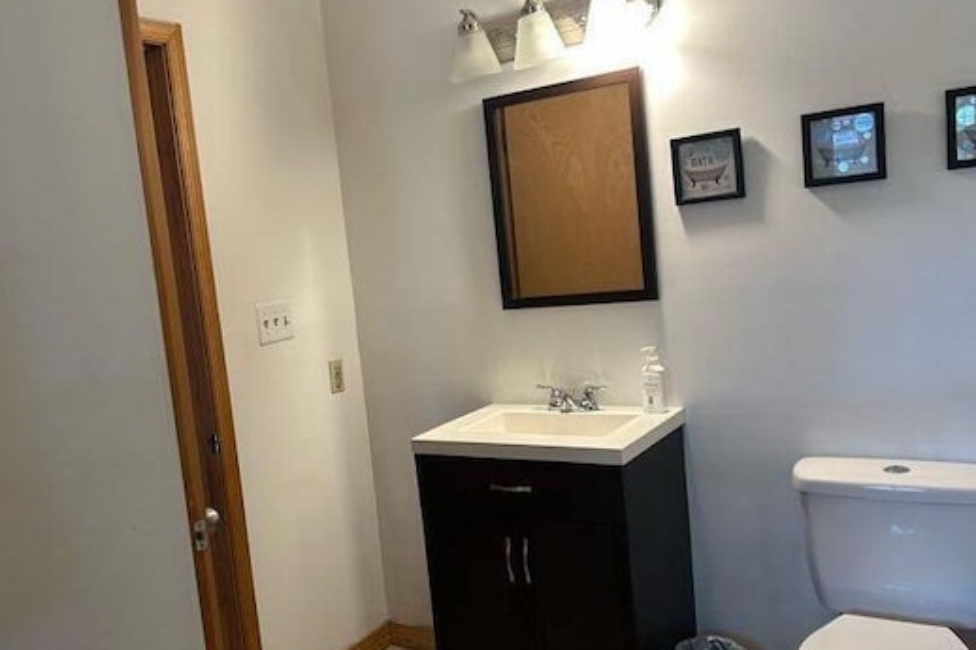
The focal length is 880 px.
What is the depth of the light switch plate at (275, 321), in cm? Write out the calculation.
Endpoints: (275, 302), (275, 344)
Physical span ≈ 13.0 cm
Apparent span = 344 - 302 = 42 px
Distance = focal length · physical span / apparent span = 880 · 13.0 / 42 = 272.4 cm
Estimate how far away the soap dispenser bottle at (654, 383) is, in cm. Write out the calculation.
Endpoints: (652, 345), (655, 412)
Physical span ≈ 18.7 cm
Apparent span = √((655 - 652)² + (412 - 345)²) = 67 px
Distance = focal length · physical span / apparent span = 880 · 18.7 / 67 = 245.6 cm
